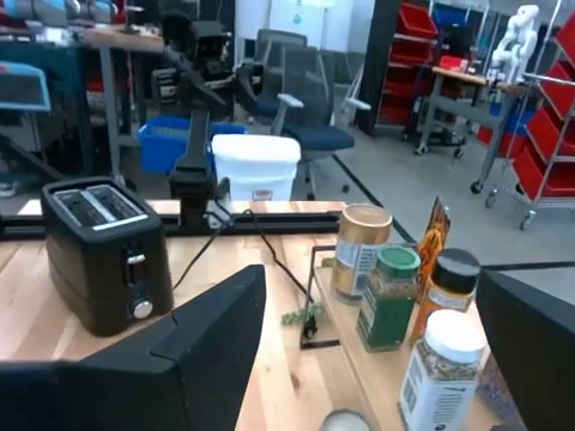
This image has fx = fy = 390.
If the photo were rotated 360 degrees, which side would the white lid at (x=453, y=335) end up on, left or right?
=> right
To make the centring error on the green jar worse, should the camera be rotated left or right?
=> left
